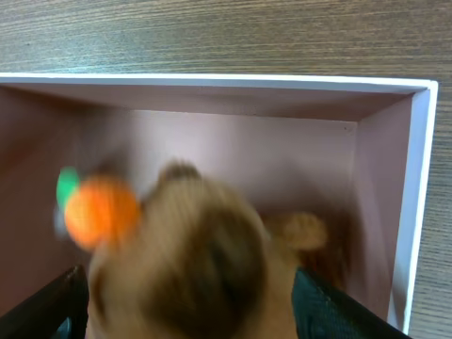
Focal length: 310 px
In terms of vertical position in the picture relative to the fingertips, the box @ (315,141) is further up.
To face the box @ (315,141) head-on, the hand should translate 7.1cm to the right and 1.1cm up.
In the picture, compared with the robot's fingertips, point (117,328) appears lower.
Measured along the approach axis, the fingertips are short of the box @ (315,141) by 9.8cm.
